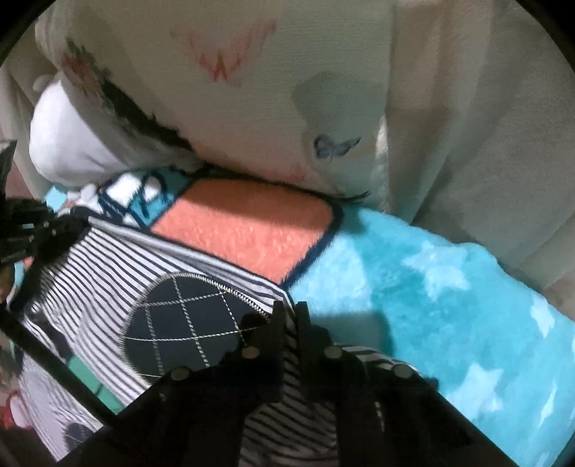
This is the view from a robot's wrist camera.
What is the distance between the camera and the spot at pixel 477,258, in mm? ~130 millimetres
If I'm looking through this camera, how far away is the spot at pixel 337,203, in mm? ~166 millimetres
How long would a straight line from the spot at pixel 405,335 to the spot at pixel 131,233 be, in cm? ~21.7 centimetres
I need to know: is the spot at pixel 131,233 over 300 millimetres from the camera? no
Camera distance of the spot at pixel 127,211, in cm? ~19.0 centimetres
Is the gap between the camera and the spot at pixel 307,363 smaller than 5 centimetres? no
